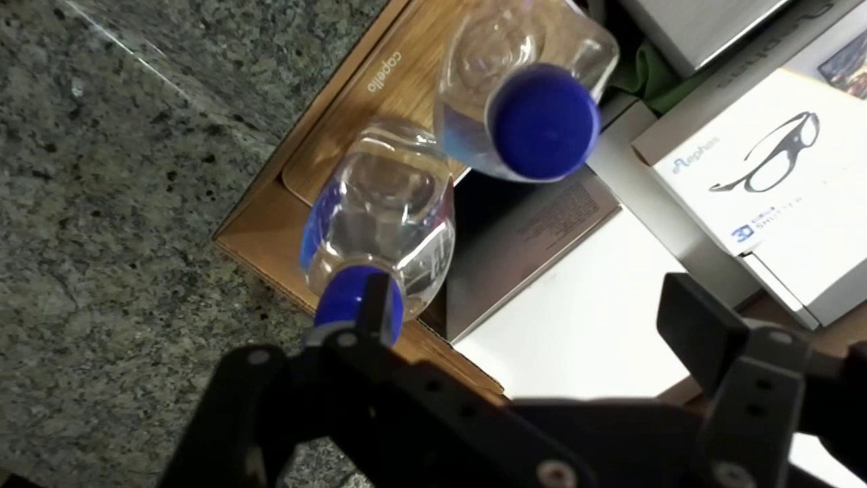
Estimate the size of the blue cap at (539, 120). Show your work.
True size: about 3.0 cm
Edges: (503, 84), (582, 163)
Size in the image = sqrt((582 - 503)^2 + (163 - 84)^2) = 112 px
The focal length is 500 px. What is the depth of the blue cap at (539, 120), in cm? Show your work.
Depth = focal length * true size / size in the image = 500 * 3.0 / 112 = 13.4 cm
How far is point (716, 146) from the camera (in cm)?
26.7
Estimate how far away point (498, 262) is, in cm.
35.3
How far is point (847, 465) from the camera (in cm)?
11.1
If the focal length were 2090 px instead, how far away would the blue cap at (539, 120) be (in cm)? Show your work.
Depth = focal length * true size / size in the image = 2090 * 3.0 / 112 = 56.0 cm
